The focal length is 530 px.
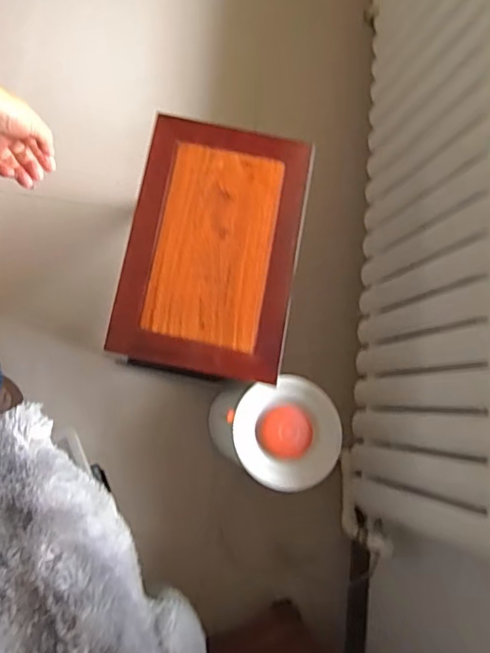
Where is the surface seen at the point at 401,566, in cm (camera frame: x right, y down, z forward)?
(27.4, 44.7, 113.5)

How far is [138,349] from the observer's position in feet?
2.904

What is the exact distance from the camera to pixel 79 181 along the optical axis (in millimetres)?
1264

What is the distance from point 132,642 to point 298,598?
0.488 m

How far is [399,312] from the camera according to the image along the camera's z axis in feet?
3.632

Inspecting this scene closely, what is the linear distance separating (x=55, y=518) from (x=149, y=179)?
60.2cm

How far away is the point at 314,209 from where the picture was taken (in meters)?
1.627

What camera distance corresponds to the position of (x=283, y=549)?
1.259 metres

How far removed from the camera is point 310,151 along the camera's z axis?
1.000m

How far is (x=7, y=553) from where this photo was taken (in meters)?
0.823

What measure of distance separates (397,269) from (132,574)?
29.71 inches

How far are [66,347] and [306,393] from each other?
602 mm

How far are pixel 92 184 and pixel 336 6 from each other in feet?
2.963

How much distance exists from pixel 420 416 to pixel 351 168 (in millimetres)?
829

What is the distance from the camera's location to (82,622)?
817 mm

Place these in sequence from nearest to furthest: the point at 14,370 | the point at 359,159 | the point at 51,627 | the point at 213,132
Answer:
the point at 51,627 → the point at 213,132 → the point at 14,370 → the point at 359,159

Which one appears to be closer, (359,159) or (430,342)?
(430,342)

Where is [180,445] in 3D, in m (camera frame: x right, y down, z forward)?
(-0.173, 0.282, 1.299)

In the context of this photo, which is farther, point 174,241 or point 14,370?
point 14,370

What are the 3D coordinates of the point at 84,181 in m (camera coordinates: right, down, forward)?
(-0.415, -0.373, 1.266)

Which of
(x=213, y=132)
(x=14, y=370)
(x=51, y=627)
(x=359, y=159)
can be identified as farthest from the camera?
(x=359, y=159)

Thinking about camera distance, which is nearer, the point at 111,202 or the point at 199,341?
the point at 199,341

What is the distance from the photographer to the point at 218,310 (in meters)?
0.919
